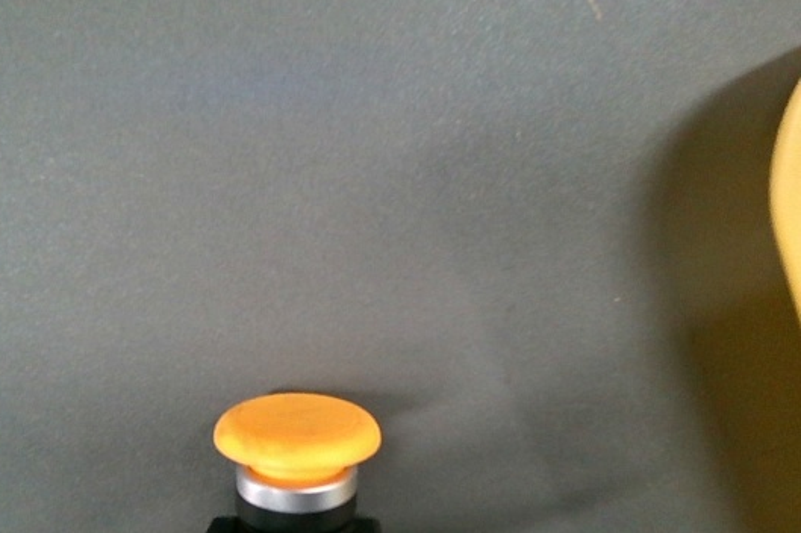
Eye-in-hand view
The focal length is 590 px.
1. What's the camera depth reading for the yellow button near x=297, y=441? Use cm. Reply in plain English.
Relative to the camera, the yellow button near x=297, y=441 sits at a depth of 13.1 cm.
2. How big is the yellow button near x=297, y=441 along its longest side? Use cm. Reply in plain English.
At its longest, the yellow button near x=297, y=441 measures roughly 3.9 cm.
